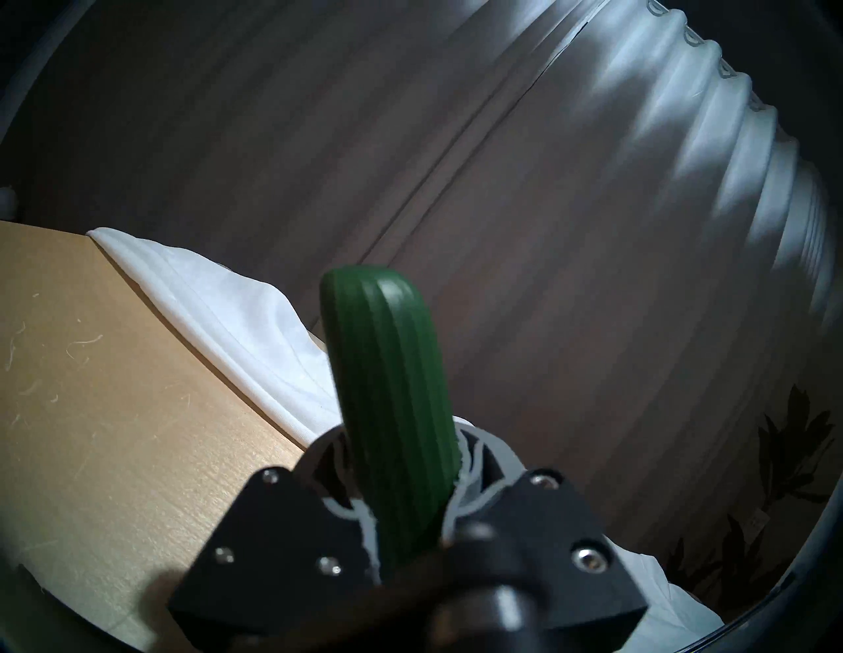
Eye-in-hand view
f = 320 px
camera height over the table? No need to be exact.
0.13 m

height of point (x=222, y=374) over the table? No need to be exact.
0.00 m

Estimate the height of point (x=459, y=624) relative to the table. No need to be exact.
0.10 m

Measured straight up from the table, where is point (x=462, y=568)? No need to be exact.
0.10 m

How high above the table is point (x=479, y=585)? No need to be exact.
0.10 m

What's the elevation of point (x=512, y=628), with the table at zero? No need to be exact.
0.10 m

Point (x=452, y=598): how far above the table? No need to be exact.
0.10 m

